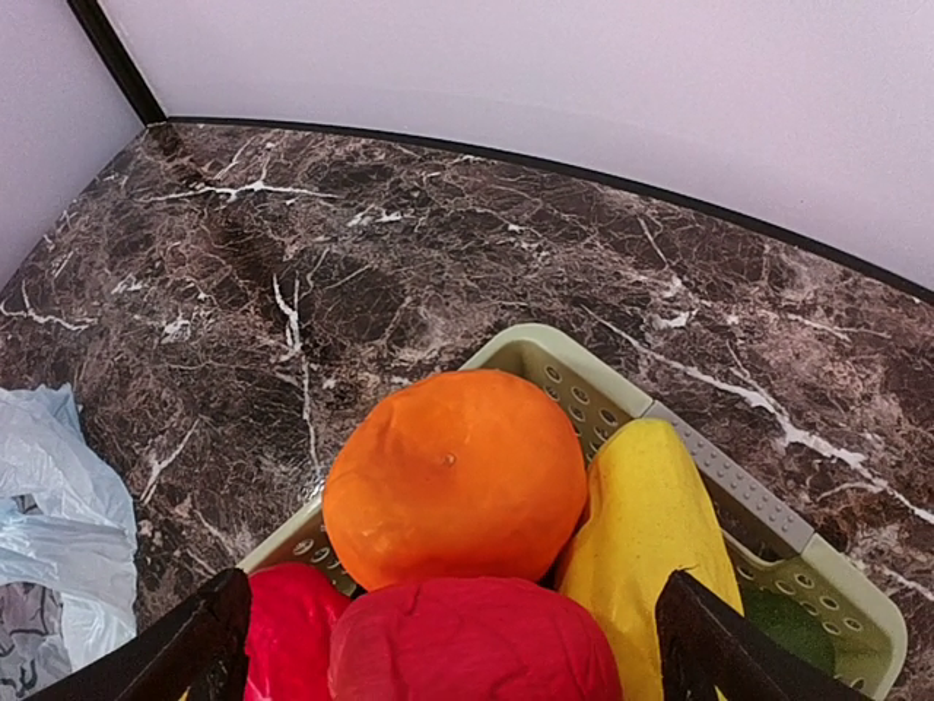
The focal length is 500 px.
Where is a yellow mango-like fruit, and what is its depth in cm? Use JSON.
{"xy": [650, 526], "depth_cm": 12.5}
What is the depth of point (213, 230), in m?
0.412
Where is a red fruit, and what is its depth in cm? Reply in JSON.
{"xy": [296, 606], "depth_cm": 13.7}
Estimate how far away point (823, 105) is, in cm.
23.0
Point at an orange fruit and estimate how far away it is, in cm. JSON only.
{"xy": [458, 481], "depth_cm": 13.2}
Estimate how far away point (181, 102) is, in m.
0.586
